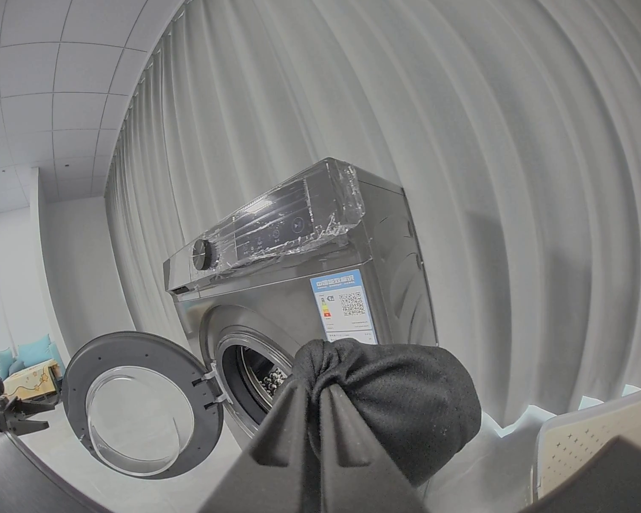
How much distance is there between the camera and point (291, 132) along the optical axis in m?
0.813

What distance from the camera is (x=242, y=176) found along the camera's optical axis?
90.3 cm

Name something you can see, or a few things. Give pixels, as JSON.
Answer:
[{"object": "black garment", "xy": [392, 402]}]

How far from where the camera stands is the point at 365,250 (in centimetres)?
24.7

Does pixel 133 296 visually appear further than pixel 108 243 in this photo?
No

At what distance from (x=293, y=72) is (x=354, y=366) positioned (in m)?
0.999

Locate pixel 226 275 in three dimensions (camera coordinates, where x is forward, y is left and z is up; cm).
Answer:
(36.4, 16.4, -3.2)

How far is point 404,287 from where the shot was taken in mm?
348

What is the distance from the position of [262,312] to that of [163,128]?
164.6cm

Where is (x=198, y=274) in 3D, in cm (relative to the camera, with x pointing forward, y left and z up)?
(41.5, 25.2, -3.5)

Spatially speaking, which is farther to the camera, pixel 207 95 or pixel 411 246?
pixel 207 95

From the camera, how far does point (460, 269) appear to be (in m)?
0.568

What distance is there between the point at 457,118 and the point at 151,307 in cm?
282.9

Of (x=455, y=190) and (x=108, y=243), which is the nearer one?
(x=455, y=190)

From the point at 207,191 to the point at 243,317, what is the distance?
89.0cm

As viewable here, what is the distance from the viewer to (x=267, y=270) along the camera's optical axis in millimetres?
311

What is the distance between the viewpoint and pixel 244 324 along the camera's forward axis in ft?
1.293

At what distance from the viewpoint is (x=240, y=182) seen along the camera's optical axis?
973 mm
